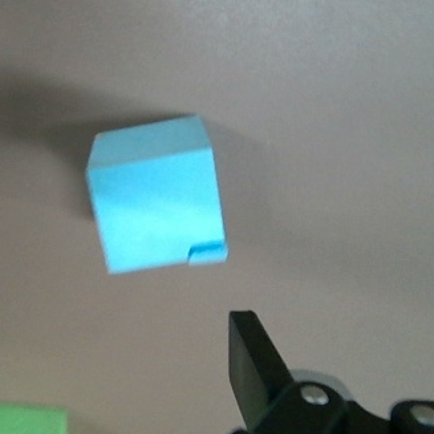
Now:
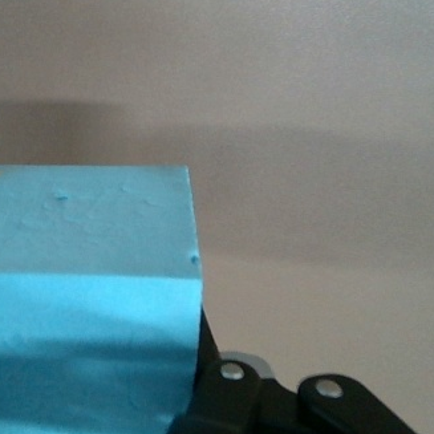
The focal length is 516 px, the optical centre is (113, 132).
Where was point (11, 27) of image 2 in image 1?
out of view
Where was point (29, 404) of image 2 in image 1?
out of view
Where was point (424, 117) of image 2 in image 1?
[118, 109]
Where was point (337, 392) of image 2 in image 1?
on the gripper
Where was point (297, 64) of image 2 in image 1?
[25, 51]
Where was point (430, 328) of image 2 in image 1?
[125, 284]
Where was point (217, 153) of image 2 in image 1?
out of view
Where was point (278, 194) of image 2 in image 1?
[9, 153]
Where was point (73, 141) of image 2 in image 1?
out of view
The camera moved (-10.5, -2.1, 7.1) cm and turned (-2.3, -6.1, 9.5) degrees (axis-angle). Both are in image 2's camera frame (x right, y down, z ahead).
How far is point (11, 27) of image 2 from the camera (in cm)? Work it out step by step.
Match in image 1: out of view, so can't triangulate
Depth ≈ 22.5 cm
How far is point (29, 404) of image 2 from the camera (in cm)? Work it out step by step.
Match in image 1: out of view, so can't triangulate
Depth ≈ 11.7 cm
